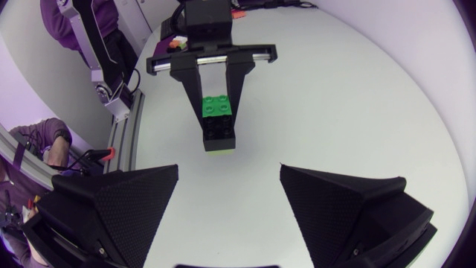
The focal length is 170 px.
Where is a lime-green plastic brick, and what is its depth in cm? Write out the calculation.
Location: (216, 104)
Edges: (202, 107), (229, 104)
Apparent span = sqrt((229 - 202)**2 + (107 - 104)**2) = 27 px
Real span ~ 3.0 cm
Distance = focal length * real span / apparent span = 170 * 3.0 / 27 = 18.9 cm
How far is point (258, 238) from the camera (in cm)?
21.6
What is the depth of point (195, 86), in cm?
18.0
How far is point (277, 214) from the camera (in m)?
0.233
